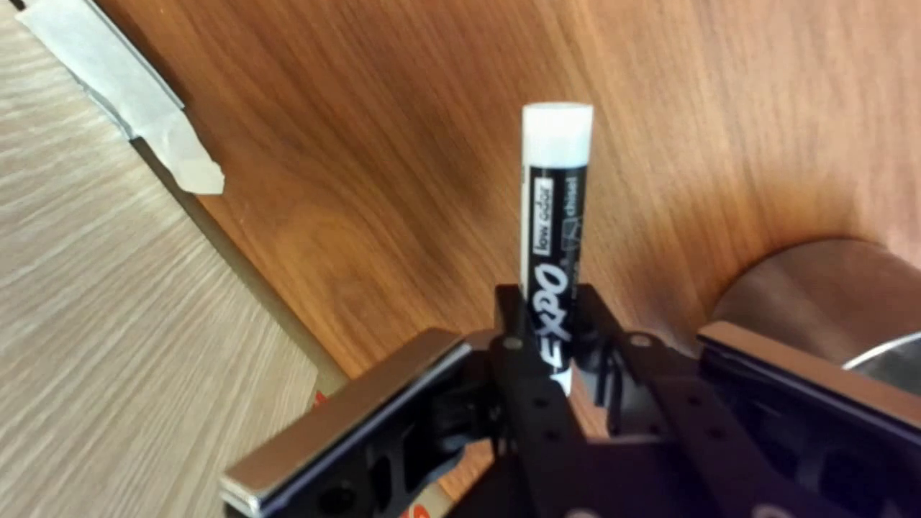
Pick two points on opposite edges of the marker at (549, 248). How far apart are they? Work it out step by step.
Real size ≈ 1.7 cm
Edge pixels: (521, 248), (579, 249)
Size in the image = √((579 − 521)² + (249 − 248)²) = 58 px
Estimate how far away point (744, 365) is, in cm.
11.7
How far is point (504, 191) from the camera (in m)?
0.20
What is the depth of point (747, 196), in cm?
20.5
